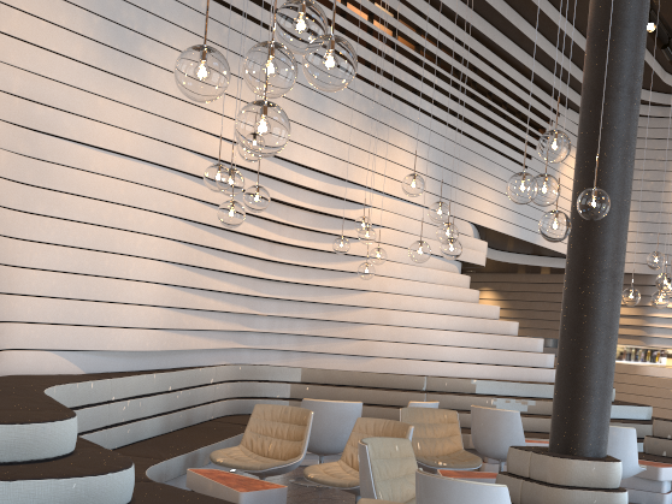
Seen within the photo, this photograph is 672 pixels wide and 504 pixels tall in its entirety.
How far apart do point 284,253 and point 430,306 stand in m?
2.32

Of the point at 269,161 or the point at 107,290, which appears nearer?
the point at 107,290

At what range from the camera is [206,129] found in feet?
29.0

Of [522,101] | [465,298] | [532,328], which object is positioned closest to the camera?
[465,298]

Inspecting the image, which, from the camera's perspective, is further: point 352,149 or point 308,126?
point 352,149

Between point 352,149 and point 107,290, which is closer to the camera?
point 107,290

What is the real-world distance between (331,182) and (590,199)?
5.58 meters

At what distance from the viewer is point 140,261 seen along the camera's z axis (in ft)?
26.8

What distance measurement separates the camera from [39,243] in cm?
721

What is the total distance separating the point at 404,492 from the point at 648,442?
5094mm

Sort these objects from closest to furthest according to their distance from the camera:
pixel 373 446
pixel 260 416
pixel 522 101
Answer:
pixel 373 446
pixel 260 416
pixel 522 101

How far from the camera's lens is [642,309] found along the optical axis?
1891cm

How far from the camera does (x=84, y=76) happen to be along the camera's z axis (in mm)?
7583

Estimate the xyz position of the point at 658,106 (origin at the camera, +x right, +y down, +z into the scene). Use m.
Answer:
(5.54, -2.48, 18.48)

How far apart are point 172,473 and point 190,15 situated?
3.58m

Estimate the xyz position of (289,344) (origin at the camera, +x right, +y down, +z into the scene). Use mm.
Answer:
(-499, 1000, 11430)

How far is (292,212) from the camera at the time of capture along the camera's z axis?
34.5 ft

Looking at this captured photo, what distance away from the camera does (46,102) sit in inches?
286

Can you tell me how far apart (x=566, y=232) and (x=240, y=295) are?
5.31 metres

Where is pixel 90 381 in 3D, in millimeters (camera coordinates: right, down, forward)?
(-1644, 875, 7140)

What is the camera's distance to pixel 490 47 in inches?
570

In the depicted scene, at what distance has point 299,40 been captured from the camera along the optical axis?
3350 millimetres

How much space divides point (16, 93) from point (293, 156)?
3.45 m
